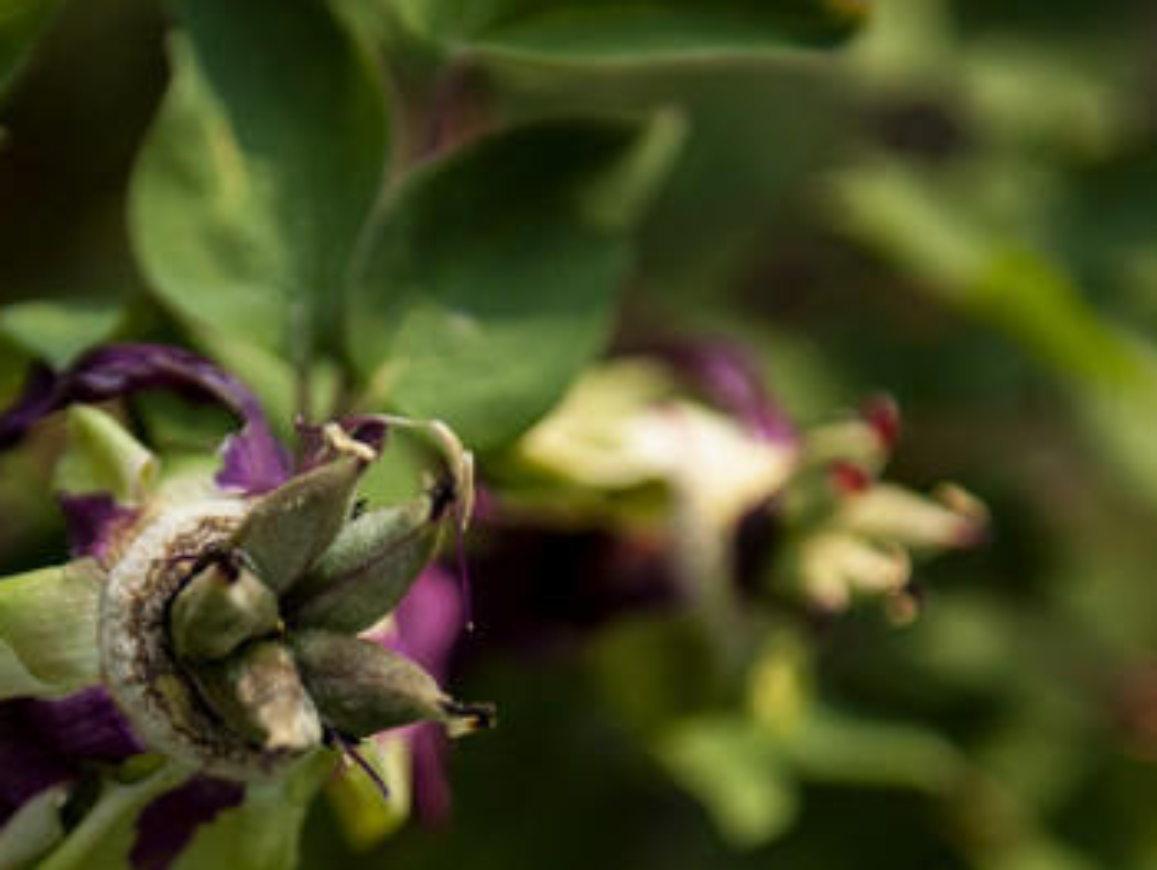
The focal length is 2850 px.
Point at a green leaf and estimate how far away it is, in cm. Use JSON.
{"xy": [504, 272], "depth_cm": 38.9}
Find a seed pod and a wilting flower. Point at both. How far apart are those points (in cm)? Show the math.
Seed pod: pixel (375, 686), depth ≈ 31.5 cm
Wilting flower: pixel (123, 676), depth ≈ 32.8 cm
Gap in the image plane ≈ 2.9 cm
Depth gap = 32.8 - 31.5 = 1.3 cm
Straight-line distance = √(gap in the image plane² + depth gap²) = √(2.9² + 1.3²) = 3.2 cm
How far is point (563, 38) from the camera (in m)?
0.398
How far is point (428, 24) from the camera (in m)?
0.398
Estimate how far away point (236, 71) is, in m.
0.387
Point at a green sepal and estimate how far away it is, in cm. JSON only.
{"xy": [203, 865], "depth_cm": 34.2}
